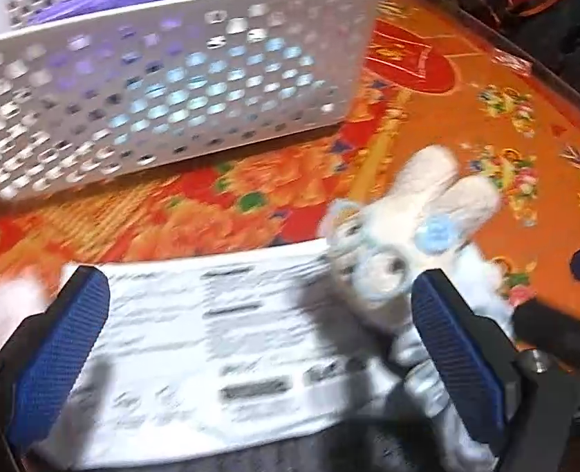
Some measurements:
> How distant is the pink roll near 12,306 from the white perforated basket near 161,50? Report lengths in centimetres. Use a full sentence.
The segment joining the white perforated basket near 161,50 and the pink roll near 12,306 has a length of 14.5 cm.
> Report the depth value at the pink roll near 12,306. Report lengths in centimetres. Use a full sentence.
The pink roll near 12,306 sits 16.8 cm from the camera.
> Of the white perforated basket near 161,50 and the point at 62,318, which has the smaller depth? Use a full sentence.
Comparing how far the white perforated basket near 161,50 and the point at 62,318 are from the camera, the nearer is the point at 62,318.
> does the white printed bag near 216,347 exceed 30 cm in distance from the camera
no
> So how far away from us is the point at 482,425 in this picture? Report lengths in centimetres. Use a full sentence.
Seen from the camera, the point at 482,425 lies at a depth of 7.3 cm.
